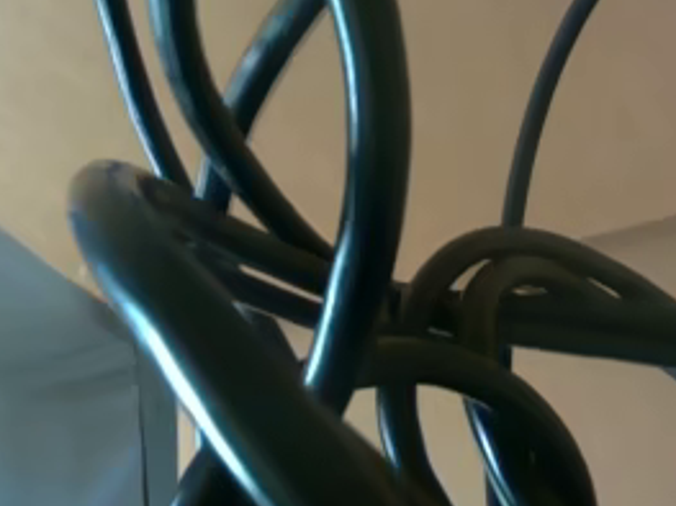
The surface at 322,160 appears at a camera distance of 76 cm.
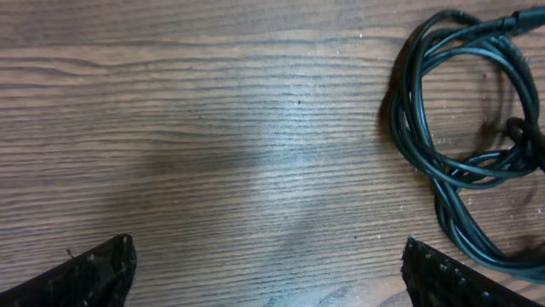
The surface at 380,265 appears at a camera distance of 18 cm.
